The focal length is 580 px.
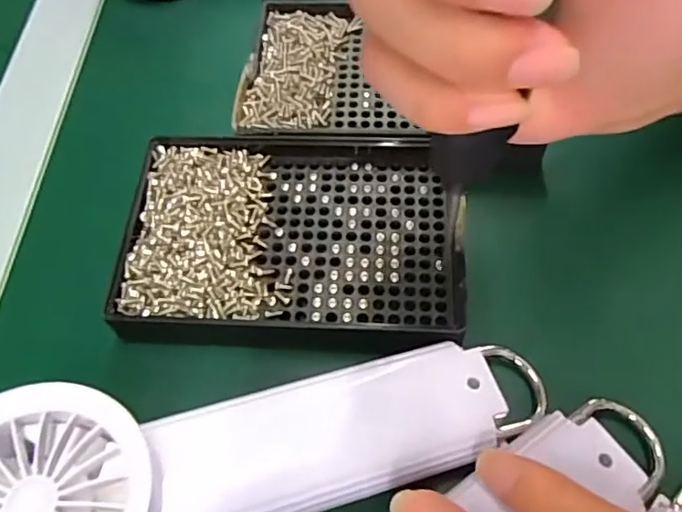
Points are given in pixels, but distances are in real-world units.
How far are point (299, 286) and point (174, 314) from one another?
49 mm

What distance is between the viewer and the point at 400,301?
22.7cm

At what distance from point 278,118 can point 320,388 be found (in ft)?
0.44

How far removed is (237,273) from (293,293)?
0.02 meters

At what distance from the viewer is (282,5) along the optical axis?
0.983ft

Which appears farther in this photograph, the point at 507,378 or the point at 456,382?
the point at 507,378

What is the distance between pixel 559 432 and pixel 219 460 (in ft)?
0.36

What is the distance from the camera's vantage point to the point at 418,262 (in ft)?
0.77

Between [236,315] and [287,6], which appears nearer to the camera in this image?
[236,315]

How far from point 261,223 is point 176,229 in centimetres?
3.5

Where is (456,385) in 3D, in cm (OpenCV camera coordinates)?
(3.9, 4.4, 19.6)

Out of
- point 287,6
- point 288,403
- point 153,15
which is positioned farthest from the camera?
point 153,15

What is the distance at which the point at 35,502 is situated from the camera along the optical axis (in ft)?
0.51

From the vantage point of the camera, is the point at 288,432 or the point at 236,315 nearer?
the point at 288,432

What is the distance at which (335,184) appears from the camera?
255 millimetres

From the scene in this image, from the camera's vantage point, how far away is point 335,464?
180mm

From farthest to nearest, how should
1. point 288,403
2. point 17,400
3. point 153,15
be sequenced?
1. point 153,15
2. point 288,403
3. point 17,400

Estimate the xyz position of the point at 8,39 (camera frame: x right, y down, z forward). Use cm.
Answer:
(-84.8, -55.1, 147.7)

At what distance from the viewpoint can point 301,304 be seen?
0.749 ft

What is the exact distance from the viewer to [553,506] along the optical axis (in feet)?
0.51

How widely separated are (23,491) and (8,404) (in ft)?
0.08

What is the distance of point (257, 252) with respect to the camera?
23.8 cm

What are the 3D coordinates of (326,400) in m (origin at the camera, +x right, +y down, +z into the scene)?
(-0.005, 0.048, 0.192)
